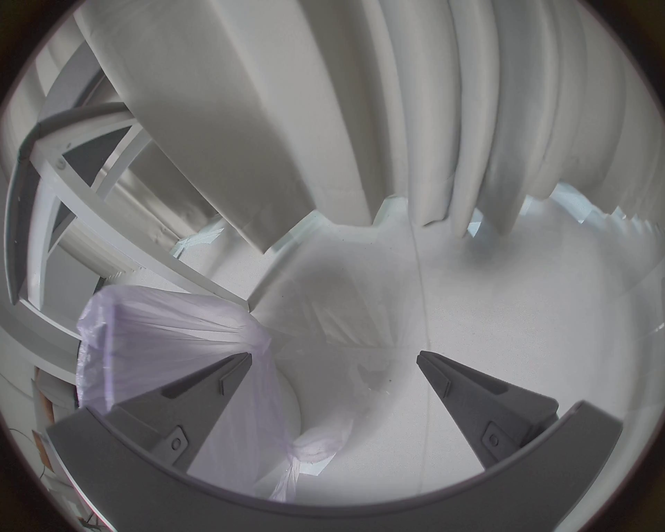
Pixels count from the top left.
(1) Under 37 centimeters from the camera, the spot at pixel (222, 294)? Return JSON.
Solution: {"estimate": true}
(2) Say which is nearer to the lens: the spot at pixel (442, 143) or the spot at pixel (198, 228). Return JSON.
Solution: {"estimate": "spot at pixel (442, 143)"}
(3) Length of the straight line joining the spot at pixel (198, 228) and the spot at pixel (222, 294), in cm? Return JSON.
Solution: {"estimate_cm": 41}
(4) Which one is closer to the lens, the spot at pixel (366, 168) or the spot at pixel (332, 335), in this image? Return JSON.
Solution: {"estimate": "spot at pixel (366, 168)"}
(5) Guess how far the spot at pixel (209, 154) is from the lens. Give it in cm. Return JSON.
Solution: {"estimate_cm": 20}
